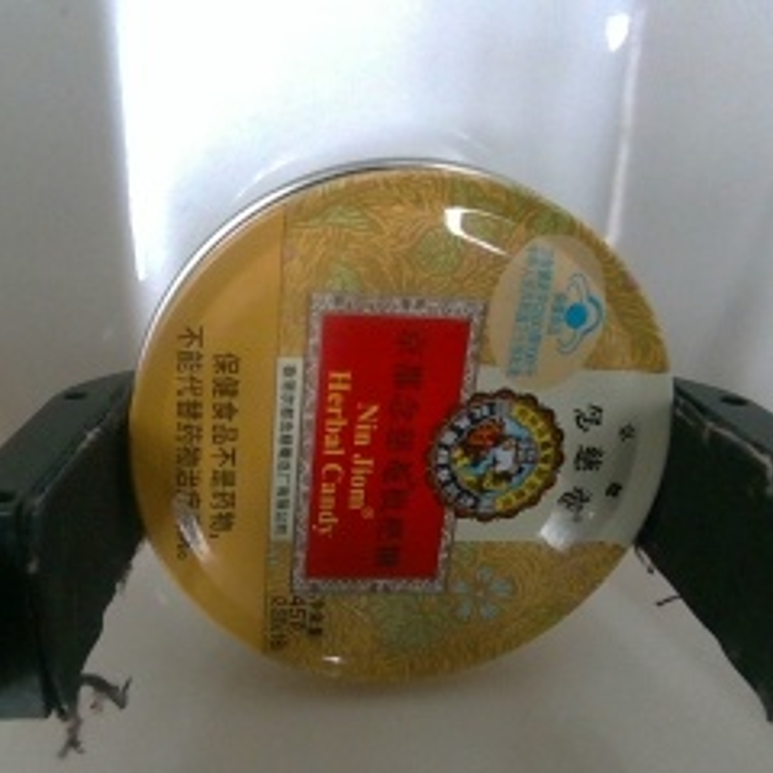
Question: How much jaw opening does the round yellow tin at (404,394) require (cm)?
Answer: 6.7 centimeters, roughly.

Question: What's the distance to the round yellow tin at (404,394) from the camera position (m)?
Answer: 0.084 meters.

